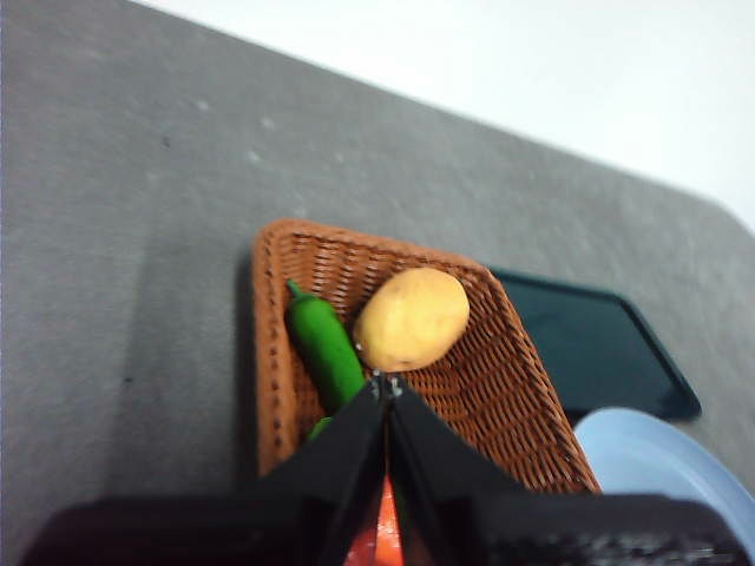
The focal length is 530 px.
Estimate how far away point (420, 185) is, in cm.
60.6
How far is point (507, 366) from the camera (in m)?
0.373
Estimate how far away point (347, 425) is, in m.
0.101
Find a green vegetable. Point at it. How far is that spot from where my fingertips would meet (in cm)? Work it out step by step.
Where the fingertips would meet: pixel (386, 391), depth ≈ 13.3 cm
Green vegetable: pixel (326, 348), depth ≈ 32.5 cm
Forward = object depth − fingertip depth = 32.5 − 13.3 = 19.2 cm
Right of the fingertips ≈ -3.7 cm
Down from the fingertips ≈ 1.2 cm
Distance = √(forward² + right² + down²) = √(19.2² + (-3.7)² + 1.2²) = 19.6 cm
